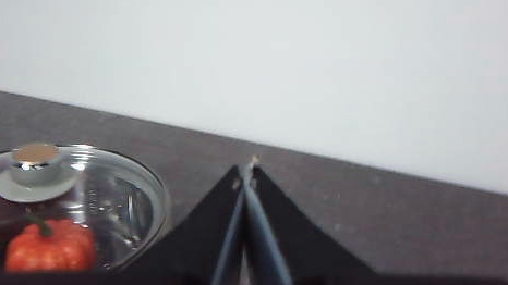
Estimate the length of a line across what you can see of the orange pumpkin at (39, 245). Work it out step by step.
Real size ≈ 7.9 cm
Edges: (7, 246), (94, 244)
Apparent size = √((94 - 7)² + (246 - 244)²) = 87 px
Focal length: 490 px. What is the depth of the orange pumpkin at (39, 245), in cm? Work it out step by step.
Distance from the camera = focal length · real size / apparent size = 490 · 7.9 / 87 = 44.5 cm
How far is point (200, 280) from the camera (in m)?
0.070
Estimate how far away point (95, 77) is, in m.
0.995
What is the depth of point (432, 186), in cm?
78.5
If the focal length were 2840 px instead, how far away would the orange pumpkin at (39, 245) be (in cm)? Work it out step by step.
Distance from the camera = focal length · real size / apparent size = 2840 · 7.9 / 87 = 257.9 cm
